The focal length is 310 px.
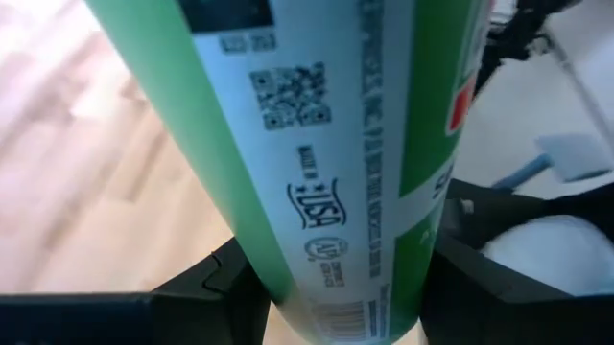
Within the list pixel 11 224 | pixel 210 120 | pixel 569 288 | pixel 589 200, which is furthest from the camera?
pixel 589 200

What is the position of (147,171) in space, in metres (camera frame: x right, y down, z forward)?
(-0.193, -0.005, 0.367)

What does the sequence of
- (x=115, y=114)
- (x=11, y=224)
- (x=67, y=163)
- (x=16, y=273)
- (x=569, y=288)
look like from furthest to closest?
(x=569, y=288)
(x=115, y=114)
(x=67, y=163)
(x=11, y=224)
(x=16, y=273)

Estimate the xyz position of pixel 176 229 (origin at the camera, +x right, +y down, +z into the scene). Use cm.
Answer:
(-14.3, 5.8, 33.1)

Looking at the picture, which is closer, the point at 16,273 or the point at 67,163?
the point at 16,273

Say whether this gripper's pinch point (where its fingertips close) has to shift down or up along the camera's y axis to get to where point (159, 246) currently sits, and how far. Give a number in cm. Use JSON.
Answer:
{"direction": "down", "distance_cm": 5.4}

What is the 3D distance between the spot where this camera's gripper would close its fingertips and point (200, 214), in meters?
0.271

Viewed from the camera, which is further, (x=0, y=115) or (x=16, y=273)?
(x=0, y=115)

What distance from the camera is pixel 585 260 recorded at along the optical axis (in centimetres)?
51.3

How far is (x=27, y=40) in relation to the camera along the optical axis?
1.519 ft

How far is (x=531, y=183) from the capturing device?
0.833 m

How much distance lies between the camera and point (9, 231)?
30.6cm

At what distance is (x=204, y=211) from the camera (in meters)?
0.347

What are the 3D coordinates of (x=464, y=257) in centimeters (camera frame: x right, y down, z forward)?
(3.7, 2.0, 7.4)

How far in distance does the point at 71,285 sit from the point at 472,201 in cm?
73.4

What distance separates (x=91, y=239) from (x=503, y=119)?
1.344 m

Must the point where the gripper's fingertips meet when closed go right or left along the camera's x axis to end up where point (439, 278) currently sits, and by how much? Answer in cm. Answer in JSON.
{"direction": "right", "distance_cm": 2.2}

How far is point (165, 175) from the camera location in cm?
36.6

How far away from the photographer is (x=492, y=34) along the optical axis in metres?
0.626

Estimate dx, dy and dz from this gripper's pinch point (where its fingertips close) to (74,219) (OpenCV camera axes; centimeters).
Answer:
(-25.6, 2.7, 21.2)

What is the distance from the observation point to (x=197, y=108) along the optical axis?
3.9 cm

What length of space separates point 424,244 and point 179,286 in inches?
1.99

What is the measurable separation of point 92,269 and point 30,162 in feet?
0.531

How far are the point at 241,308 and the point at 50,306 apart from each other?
0.124ft

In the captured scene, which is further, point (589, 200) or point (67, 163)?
point (589, 200)

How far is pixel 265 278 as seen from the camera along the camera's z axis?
7.4 cm

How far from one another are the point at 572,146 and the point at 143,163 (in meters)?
0.735
